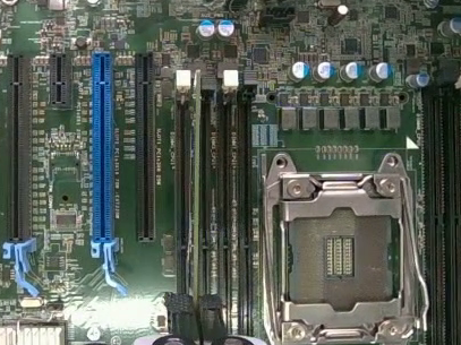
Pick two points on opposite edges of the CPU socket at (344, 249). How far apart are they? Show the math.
True span ≈ 8.3 cm
Opposite edges: (344, 173), (344, 342)
Apparent span = 342 − 173 = 169 px
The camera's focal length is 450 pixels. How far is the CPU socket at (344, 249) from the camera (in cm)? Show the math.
Distance from the camera = focal length × true span / apparent span = 450 × 8.3 / 169 = 22.1 cm
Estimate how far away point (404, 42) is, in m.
0.23
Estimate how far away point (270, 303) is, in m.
0.22
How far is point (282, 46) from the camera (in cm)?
22.5
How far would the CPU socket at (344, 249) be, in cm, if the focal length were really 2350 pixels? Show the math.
Distance from the camera = focal length × true span / apparent span = 2350 × 8.3 / 169 = 115.4 cm
